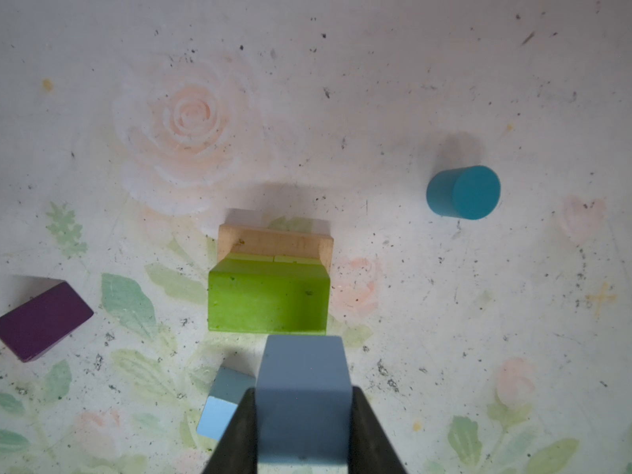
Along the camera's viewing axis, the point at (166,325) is 19 centimeters out.
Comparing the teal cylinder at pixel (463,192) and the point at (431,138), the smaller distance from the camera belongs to the teal cylinder at pixel (463,192).
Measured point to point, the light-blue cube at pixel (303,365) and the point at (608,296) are 27 centimeters apart.
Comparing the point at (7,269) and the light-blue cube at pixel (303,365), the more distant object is the point at (7,269).
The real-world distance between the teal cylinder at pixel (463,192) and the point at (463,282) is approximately 7 centimeters.
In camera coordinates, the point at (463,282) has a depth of 20 centimeters.
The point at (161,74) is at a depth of 16 centimeters.
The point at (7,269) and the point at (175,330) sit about 12 centimeters from each other.
